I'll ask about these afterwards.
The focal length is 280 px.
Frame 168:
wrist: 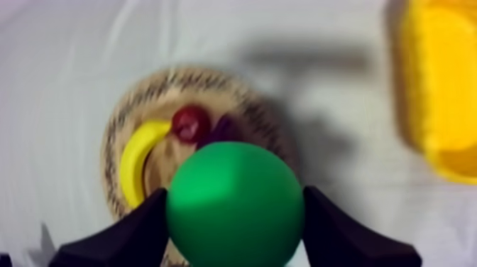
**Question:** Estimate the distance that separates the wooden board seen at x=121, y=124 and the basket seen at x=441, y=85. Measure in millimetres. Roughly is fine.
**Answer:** approx. 449 millimetres

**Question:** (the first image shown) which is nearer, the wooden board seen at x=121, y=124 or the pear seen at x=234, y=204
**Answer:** the pear

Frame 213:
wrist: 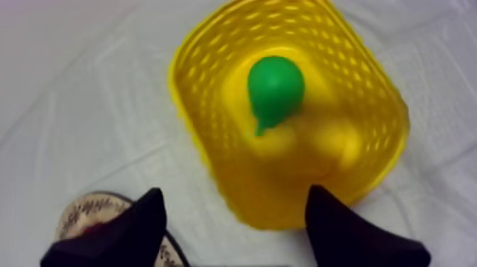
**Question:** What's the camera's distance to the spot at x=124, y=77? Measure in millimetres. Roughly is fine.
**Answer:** approx. 402 millimetres

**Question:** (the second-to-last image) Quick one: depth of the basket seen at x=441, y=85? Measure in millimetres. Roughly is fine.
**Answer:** approx. 286 millimetres

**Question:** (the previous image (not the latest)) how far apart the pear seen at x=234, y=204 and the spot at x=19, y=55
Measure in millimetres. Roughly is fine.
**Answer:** approx. 647 millimetres

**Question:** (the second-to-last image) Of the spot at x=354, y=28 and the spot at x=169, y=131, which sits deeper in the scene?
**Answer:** the spot at x=169, y=131

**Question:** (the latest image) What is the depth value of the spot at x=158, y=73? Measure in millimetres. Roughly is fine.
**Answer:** approx. 388 millimetres

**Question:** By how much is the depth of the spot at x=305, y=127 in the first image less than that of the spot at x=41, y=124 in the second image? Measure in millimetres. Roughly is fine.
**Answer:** 106 millimetres

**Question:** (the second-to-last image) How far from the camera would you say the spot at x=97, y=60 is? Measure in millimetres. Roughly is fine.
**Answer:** approx. 392 millimetres

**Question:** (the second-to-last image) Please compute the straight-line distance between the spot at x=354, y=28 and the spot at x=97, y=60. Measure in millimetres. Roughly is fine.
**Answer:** approx. 389 millimetres

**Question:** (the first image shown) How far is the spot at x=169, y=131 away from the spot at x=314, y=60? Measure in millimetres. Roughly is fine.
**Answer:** approx. 208 millimetres

